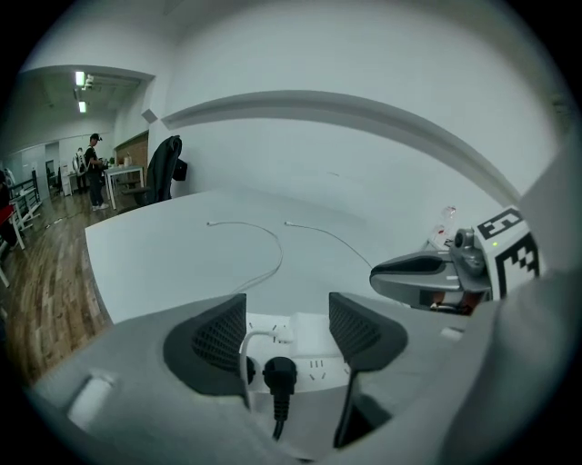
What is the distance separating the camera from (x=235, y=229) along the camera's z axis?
43.7cm

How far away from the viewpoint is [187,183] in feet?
5.092

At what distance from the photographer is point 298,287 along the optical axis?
10.56 inches

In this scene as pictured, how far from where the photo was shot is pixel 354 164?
868 millimetres

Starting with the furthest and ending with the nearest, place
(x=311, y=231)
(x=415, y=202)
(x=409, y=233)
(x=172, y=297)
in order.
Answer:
(x=409, y=233), (x=415, y=202), (x=311, y=231), (x=172, y=297)

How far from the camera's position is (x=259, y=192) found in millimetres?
1006

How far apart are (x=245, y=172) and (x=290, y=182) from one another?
457 millimetres

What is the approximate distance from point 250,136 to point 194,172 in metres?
0.938

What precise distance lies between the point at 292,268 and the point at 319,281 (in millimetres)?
71

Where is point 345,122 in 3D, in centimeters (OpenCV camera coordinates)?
(38.9, -76.1, 78.0)

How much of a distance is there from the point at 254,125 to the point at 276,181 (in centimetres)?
55.2

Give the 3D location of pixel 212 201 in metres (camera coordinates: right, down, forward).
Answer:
(-0.403, -0.149, 0.650)

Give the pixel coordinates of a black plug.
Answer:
(280,371)

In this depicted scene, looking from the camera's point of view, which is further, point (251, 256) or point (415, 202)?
point (415, 202)

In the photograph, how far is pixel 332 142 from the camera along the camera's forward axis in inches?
34.06

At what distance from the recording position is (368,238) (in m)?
0.570

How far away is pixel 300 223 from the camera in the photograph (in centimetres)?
57.8

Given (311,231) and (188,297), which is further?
(311,231)
